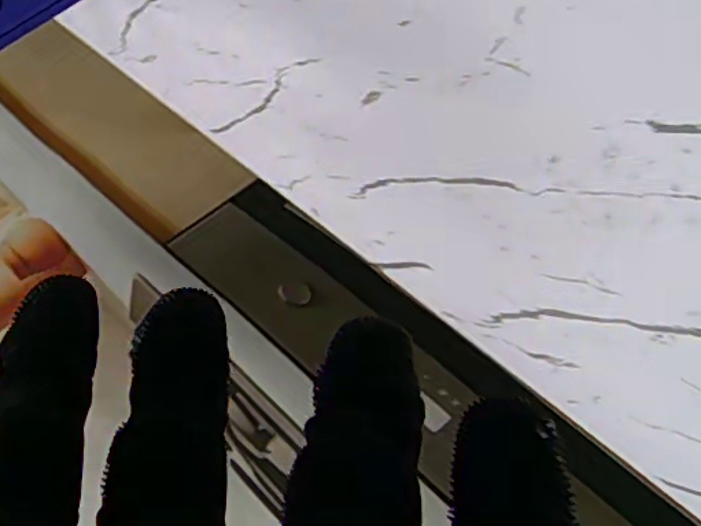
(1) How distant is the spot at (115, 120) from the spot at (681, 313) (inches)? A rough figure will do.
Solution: 22 inches
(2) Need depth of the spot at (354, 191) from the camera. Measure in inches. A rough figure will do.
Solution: 16 inches
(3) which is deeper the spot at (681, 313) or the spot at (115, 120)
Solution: the spot at (115, 120)
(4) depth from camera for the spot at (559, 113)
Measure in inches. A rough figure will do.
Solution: 11 inches
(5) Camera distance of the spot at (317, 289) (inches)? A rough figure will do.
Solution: 24 inches
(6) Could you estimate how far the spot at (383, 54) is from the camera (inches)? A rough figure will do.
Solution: 12 inches
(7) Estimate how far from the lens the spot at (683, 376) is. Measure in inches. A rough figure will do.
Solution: 12 inches
